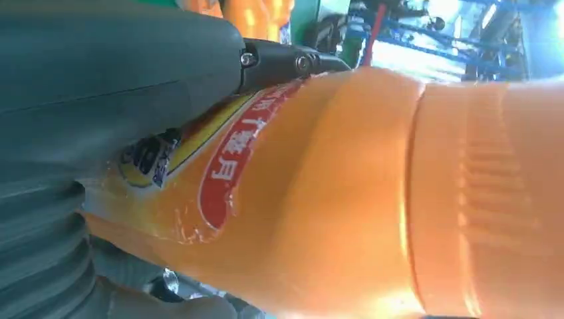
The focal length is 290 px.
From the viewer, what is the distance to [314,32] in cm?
84.4

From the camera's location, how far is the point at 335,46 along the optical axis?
1037 mm

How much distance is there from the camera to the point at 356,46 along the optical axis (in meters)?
2.58

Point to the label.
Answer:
[220,167]
